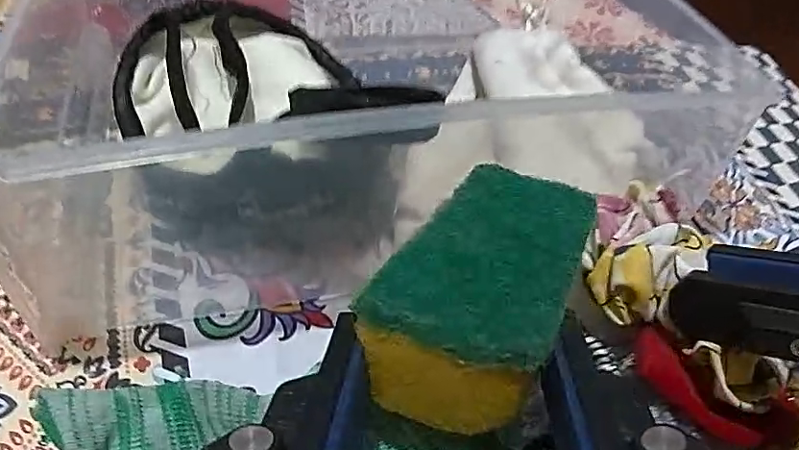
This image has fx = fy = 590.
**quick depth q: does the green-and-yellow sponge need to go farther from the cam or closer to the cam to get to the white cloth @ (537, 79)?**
Farther

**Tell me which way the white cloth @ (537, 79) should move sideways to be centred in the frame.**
Left

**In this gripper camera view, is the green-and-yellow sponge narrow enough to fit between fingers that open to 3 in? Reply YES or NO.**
YES

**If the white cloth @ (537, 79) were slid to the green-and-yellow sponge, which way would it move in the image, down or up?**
Down

